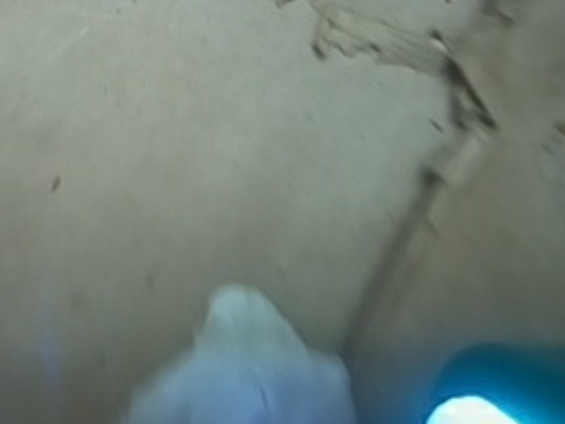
What's the as-the-crow-flies distance from the spot at pixel (381,66) to the spot at pixel (166,109) in millimeters? -> Roughly 36 millimetres in a straight line.
What's the z-distance of the spot at pixel (392,71) from the camera in millimeters? -> Close to 120 millimetres.
Estimate depth: the spot at pixel (166,109). (in millimeters) -> 114 millimetres, roughly.
Estimate the camera's range to the spot at pixel (381,66). (in millimeters) -> It's 119 millimetres away.
